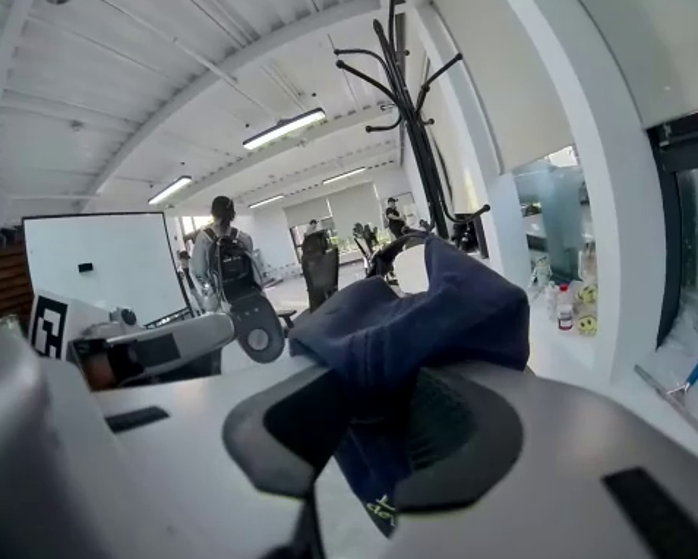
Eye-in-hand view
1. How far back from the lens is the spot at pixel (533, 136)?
Roughly 63.0cm.
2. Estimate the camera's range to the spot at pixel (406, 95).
Roughly 47.8cm.
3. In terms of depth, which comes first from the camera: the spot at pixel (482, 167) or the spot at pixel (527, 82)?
The spot at pixel (527, 82).
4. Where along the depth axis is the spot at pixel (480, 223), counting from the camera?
Roughly 192.8cm.
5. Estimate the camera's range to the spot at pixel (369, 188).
Roughly 376.8cm.
